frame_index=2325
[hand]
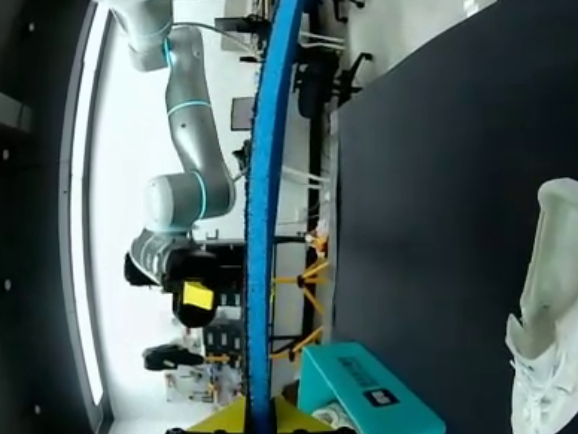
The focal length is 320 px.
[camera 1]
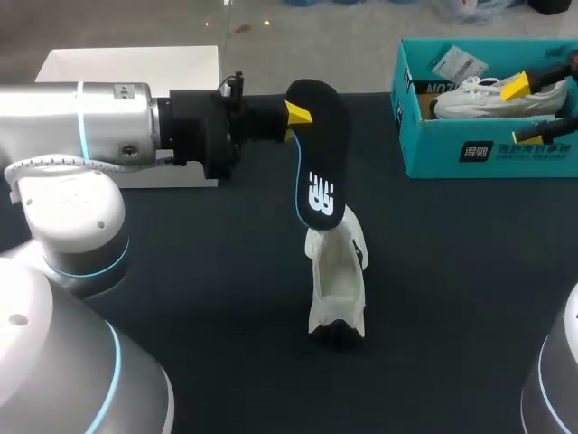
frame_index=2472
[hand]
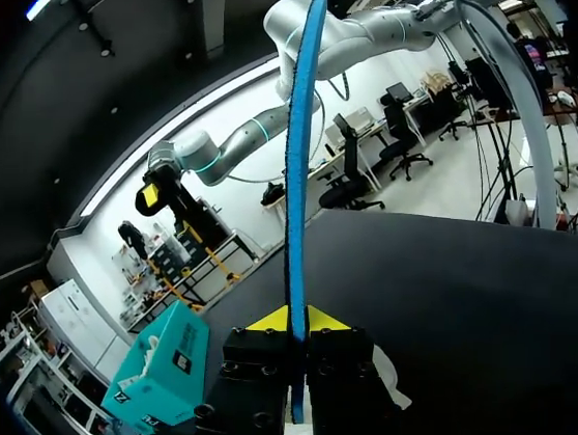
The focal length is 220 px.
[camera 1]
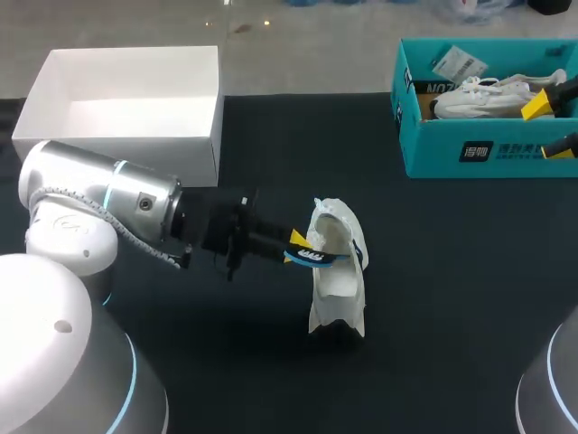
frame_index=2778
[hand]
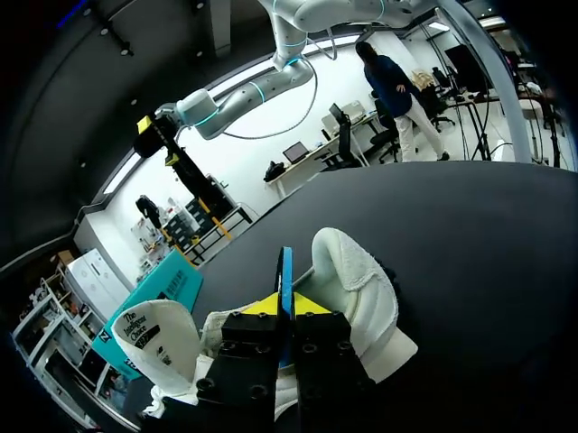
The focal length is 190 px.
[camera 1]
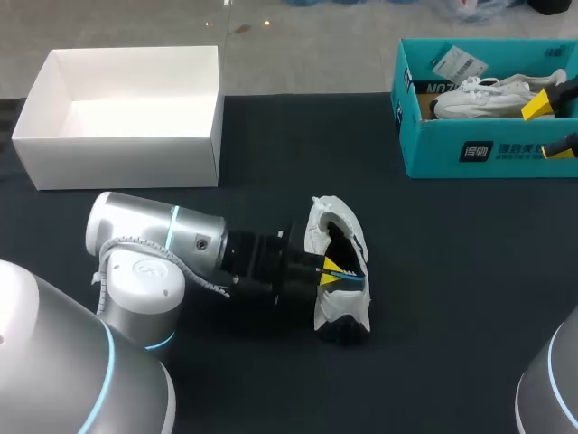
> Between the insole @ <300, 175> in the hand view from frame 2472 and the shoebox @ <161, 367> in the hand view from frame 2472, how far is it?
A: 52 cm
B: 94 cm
A
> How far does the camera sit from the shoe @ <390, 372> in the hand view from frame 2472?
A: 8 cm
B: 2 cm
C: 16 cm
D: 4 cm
C
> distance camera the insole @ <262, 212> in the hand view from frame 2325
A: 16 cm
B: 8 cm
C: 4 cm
B
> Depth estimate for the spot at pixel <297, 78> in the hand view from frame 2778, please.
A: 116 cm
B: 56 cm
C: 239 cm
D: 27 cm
B
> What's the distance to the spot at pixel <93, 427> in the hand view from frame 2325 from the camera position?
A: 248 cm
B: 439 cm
A
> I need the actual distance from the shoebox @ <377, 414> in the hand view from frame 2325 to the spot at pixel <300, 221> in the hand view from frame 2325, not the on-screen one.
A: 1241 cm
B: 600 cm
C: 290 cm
C
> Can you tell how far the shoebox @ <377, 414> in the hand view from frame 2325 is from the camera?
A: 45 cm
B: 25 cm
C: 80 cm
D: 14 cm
A
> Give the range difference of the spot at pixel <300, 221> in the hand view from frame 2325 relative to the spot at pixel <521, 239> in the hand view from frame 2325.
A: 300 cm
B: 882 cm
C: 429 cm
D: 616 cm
A
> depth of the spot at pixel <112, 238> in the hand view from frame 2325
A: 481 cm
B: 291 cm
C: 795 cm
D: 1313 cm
B
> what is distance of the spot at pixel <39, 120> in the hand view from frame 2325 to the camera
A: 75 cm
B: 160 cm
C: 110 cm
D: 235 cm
D
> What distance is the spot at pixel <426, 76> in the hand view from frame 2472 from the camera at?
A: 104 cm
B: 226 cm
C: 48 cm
B
